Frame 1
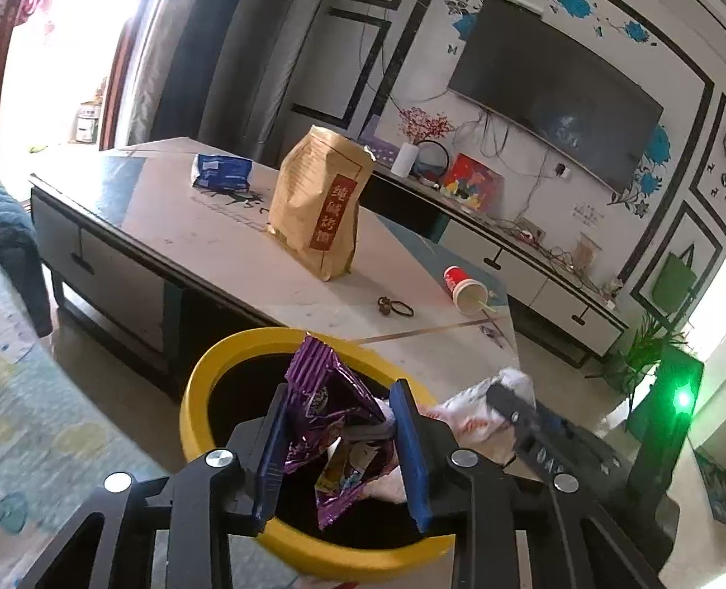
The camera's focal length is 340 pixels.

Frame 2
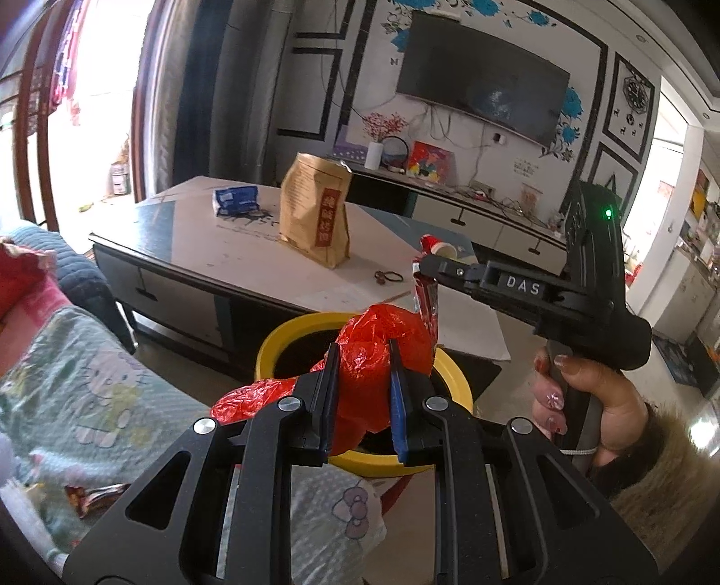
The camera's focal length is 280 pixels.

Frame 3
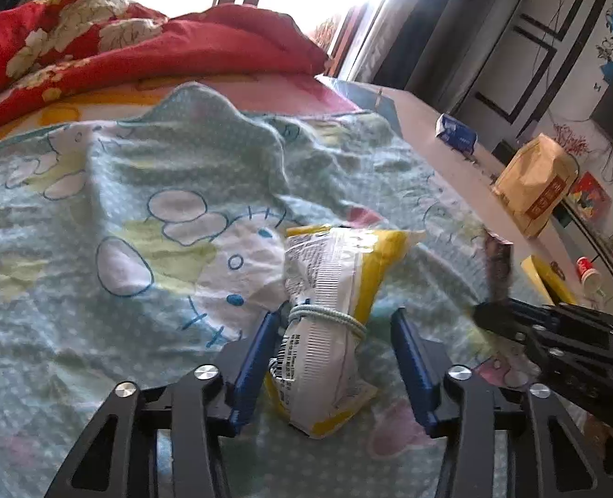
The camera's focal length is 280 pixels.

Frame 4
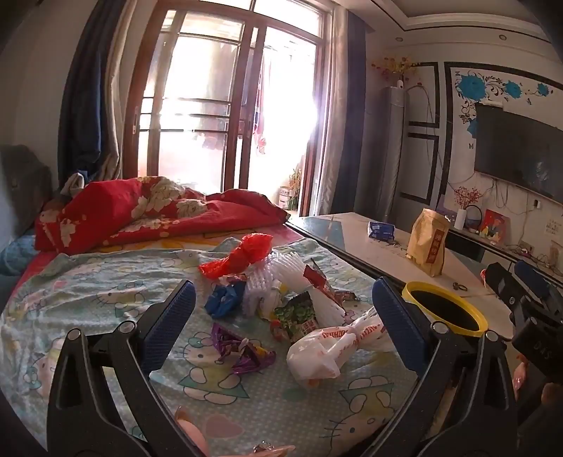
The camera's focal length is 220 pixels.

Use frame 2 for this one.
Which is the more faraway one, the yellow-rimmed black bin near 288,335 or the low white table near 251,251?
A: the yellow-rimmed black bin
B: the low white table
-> B: the low white table
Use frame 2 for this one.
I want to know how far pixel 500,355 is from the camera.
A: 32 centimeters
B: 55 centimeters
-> B: 55 centimeters
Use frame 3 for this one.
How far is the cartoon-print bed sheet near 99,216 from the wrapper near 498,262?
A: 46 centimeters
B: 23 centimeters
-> B: 23 centimeters
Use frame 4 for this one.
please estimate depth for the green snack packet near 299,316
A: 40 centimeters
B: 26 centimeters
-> B: 26 centimeters
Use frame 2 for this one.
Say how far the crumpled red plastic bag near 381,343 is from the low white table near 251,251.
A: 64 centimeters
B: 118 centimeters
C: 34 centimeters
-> A: 64 centimeters
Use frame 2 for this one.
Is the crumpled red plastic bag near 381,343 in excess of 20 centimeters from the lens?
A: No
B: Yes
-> A: No
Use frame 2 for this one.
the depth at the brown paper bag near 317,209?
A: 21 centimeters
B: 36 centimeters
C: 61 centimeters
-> C: 61 centimeters
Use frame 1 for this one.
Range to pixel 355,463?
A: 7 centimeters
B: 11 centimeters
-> B: 11 centimeters
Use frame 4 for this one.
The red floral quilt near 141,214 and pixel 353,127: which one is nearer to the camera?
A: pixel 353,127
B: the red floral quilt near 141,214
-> B: the red floral quilt near 141,214
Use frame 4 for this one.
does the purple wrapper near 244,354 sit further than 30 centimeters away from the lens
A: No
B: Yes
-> A: No
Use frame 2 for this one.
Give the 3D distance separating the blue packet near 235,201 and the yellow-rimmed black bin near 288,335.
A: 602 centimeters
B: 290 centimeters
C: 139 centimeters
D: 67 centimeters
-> D: 67 centimeters
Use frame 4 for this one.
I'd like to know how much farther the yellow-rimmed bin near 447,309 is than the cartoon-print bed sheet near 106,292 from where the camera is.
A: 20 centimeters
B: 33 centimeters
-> A: 20 centimeters
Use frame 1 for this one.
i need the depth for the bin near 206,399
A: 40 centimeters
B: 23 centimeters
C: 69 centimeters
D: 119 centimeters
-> B: 23 centimeters
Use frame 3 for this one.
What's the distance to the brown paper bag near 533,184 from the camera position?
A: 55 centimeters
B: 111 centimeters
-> A: 55 centimeters
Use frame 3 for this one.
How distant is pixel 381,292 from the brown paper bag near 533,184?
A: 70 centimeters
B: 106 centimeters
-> A: 70 centimeters
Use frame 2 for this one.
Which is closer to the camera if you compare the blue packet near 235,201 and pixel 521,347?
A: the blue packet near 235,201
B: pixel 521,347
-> A: the blue packet near 235,201
